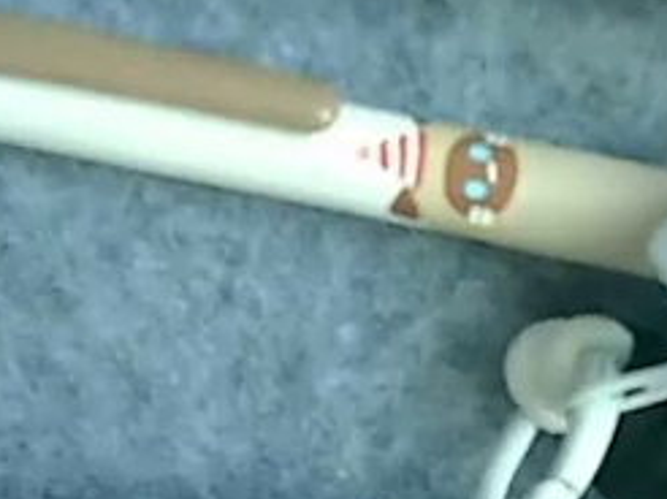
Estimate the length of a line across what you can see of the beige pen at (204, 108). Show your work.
Real span ≈ 1.2 cm
Opposite edges: (189, 179), (215, 57)
Span in pixels = sqrt((215 - 189)^2 + (179 - 57)^2) = 125 px
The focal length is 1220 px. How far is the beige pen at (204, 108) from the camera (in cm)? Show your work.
Distance = focal length * real span / span in pixels = 1220 * 1.2 / 125 = 11.7 cm
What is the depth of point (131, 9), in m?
0.123
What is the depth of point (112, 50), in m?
0.117
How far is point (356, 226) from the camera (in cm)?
13.1
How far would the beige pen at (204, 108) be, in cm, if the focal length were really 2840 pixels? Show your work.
Distance = focal length * real span / span in pixels = 2840 * 1.2 / 125 = 27.3 cm
